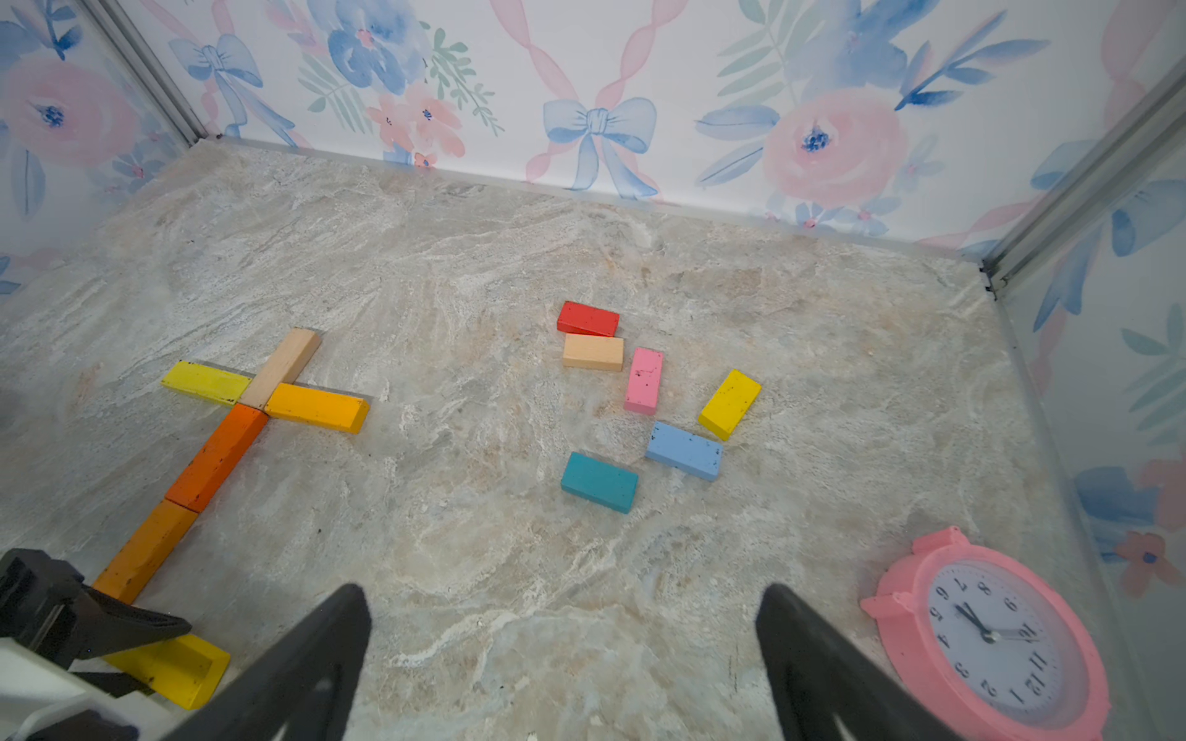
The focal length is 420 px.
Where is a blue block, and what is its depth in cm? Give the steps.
Position in the image: (595, 480)
Edge pixels: (565, 471), (634, 495)
Apparent span = sqrt((634 - 565)**2 + (495 - 471)**2) = 73 px
Actual span ~ 6.0 cm
Distance from the camera = focal length * actual span / apparent span = 420 * 6.0 / 73 = 34.5 cm
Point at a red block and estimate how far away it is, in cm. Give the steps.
Position in the image: (582, 320)
Edge pixels: (559, 314), (615, 329)
Apparent span = sqrt((615 - 559)**2 + (329 - 314)**2) = 58 px
Actual span ~ 6.1 cm
Distance from the camera = focal length * actual span / apparent span = 420 * 6.1 / 58 = 44.2 cm
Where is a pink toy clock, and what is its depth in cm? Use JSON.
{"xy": [990, 649], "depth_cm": 27.4}
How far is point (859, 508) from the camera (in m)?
0.34
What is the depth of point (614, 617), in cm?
30.8
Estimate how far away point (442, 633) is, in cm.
30.5
